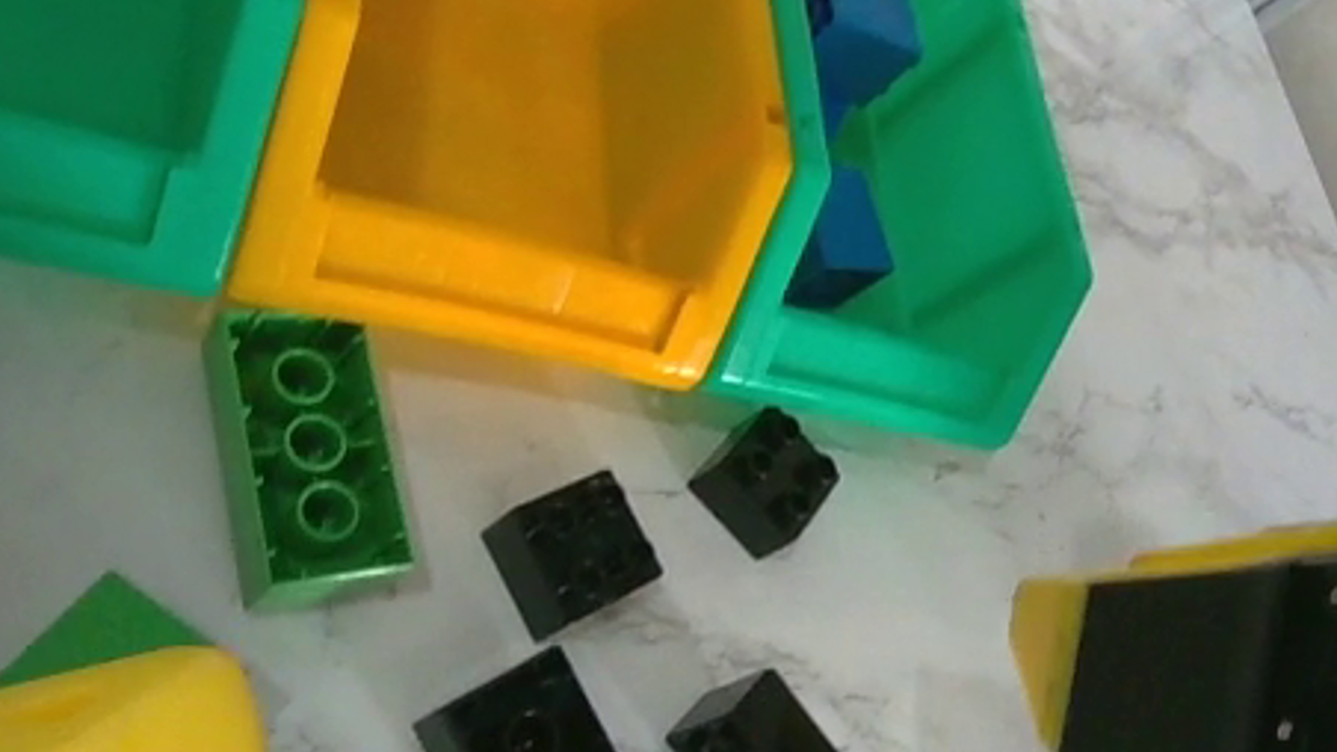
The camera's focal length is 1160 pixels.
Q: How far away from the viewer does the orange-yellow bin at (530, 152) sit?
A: 0.351 m
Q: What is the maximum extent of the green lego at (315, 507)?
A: 0.067 m
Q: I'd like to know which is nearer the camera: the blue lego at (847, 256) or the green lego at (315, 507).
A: The green lego
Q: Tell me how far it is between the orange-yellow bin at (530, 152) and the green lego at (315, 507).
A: 0.136 m
